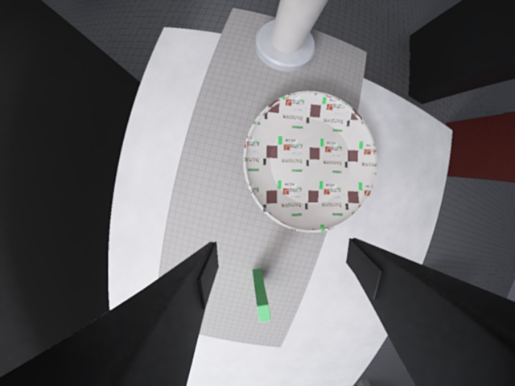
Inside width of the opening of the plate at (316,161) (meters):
0.192
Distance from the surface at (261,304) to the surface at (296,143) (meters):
0.215
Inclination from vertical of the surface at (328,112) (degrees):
68
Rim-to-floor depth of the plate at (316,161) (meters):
0.018
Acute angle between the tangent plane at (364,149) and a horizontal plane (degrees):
26
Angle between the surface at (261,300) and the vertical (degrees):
0
